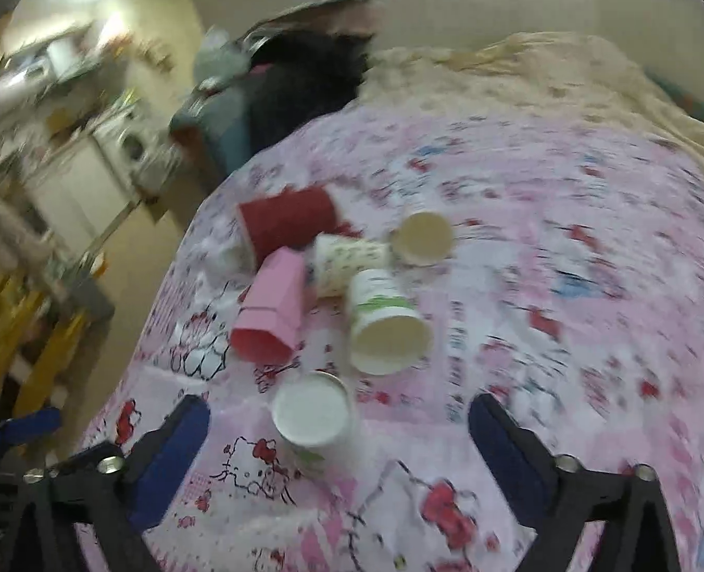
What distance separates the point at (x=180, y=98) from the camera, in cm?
approx. 247.3 cm
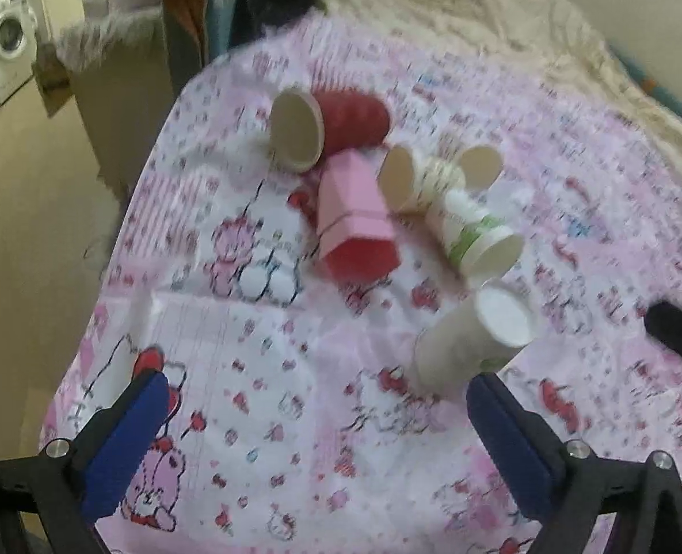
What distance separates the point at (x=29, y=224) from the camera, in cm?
approx. 85.9 cm
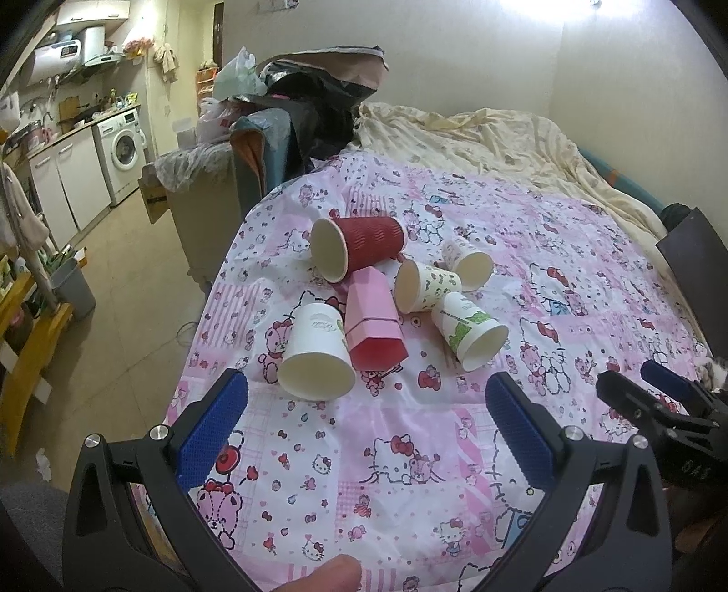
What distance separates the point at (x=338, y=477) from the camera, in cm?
approx. 20.7 cm
